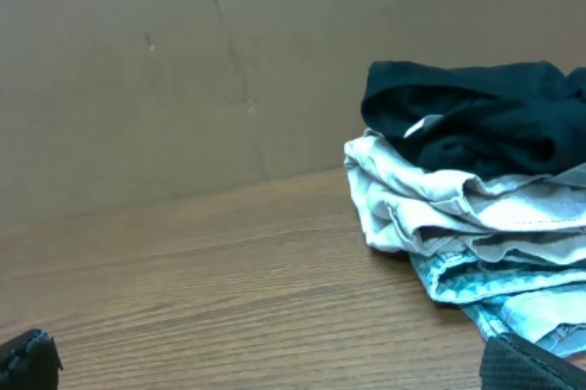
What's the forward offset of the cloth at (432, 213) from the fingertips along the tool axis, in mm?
214 mm along the approach axis.

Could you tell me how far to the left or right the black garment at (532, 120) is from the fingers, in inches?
6.9 in to the right or so.

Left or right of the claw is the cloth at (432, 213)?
right

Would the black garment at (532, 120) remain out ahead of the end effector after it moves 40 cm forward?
No

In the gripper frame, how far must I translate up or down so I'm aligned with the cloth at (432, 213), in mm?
Move 77 mm down.

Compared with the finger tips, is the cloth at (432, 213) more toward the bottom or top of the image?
The cloth at (432, 213) is nearer the top of the image than the finger tips.

